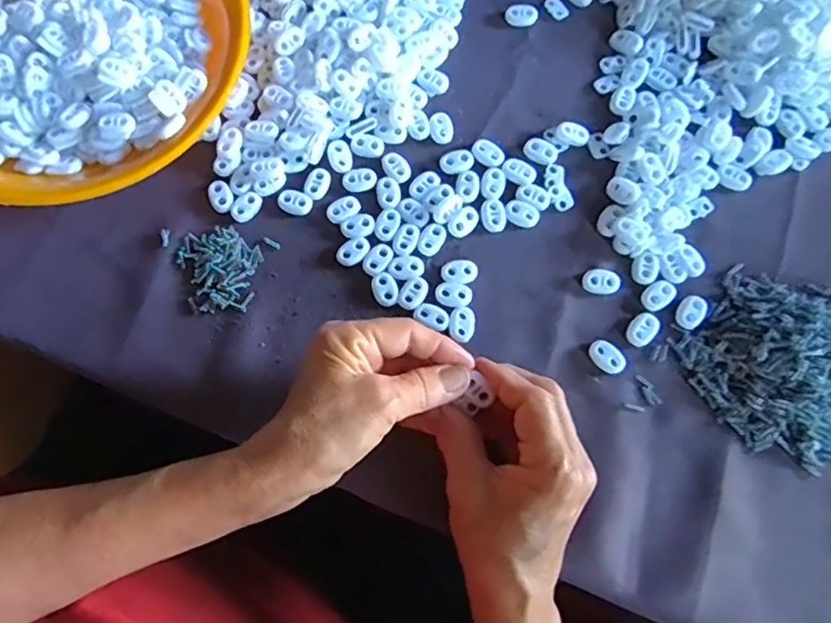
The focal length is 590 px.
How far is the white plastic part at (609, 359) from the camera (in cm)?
35.8
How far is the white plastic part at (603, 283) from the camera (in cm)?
36.7
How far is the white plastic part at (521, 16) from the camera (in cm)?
42.1
